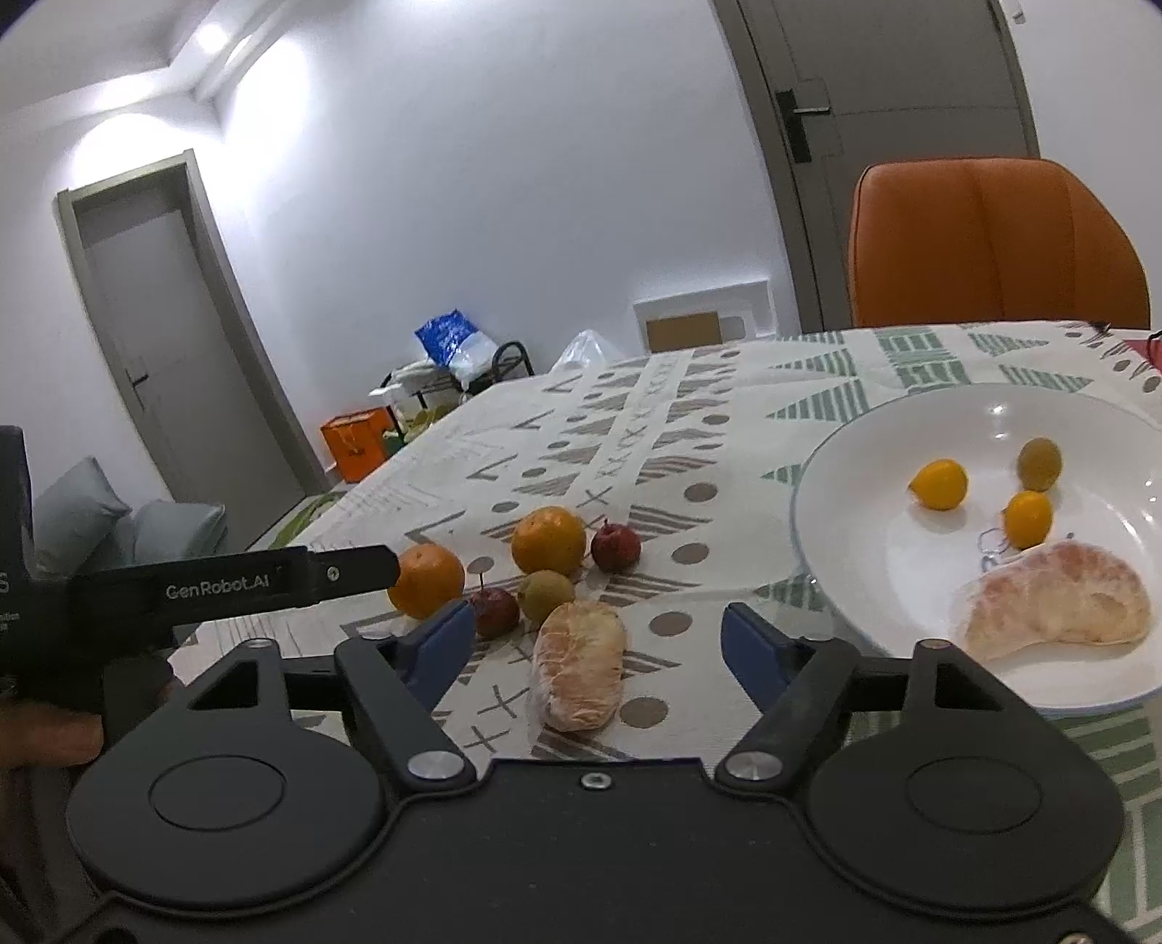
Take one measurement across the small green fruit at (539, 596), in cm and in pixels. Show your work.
Actual span ≈ 2.7 cm
Endpoints: (521, 612), (564, 576)
Apparent span = √((564 - 521)² + (612 - 576)²) = 56 px
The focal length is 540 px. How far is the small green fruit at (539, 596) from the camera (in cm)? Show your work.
Distance = focal length × actual span / apparent span = 540 × 2.7 / 56 = 26.0 cm
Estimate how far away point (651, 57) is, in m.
1.264
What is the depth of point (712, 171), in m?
1.418
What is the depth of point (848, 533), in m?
0.209
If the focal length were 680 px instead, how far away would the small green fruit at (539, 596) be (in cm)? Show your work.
Distance = focal length × actual span / apparent span = 680 × 2.7 / 56 = 32.8 cm
